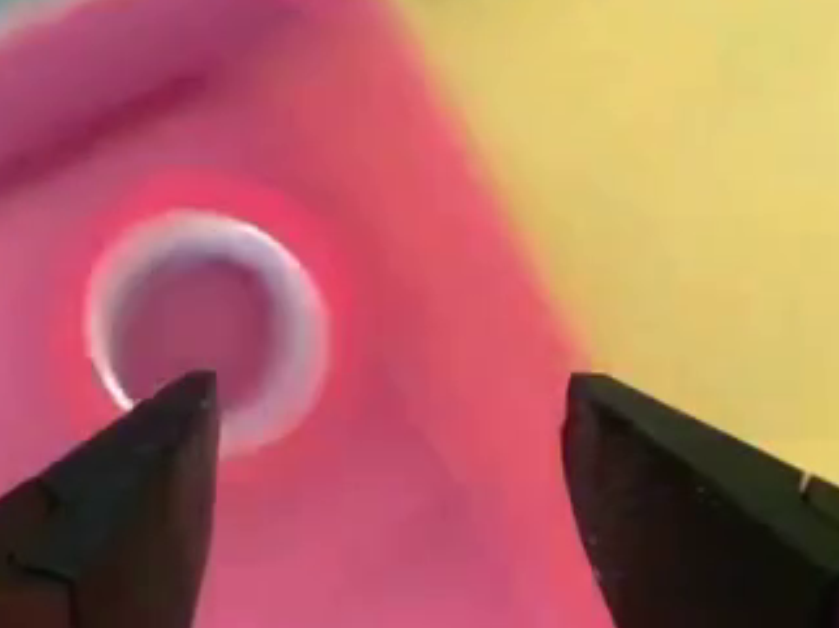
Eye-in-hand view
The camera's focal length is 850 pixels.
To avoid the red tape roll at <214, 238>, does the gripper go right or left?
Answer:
Right.
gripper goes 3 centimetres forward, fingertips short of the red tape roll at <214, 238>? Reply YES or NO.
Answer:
YES.
